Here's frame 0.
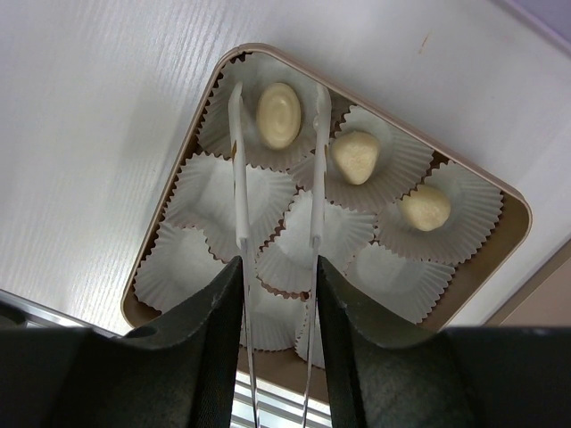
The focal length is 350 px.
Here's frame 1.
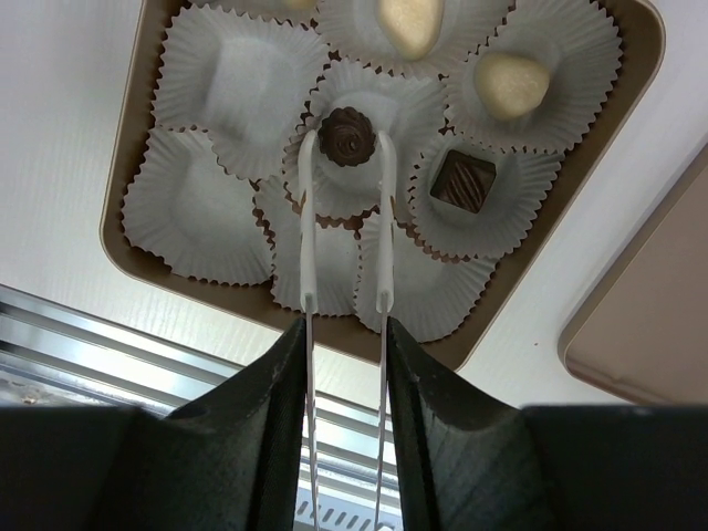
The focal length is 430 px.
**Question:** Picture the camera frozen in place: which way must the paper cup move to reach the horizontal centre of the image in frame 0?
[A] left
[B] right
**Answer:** A

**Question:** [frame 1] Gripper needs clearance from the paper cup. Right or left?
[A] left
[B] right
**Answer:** A

